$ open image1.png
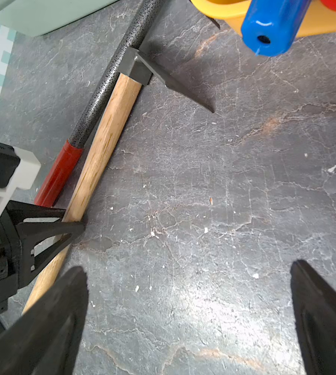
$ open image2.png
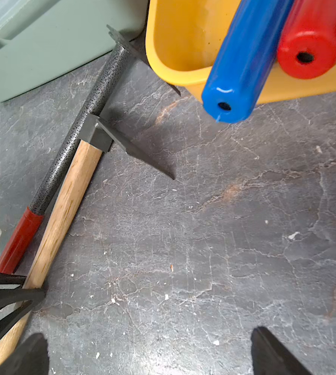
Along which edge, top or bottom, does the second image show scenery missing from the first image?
Top.
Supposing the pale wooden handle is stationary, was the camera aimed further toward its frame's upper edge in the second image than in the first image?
Yes.
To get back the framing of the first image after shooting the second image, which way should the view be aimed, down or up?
Down.
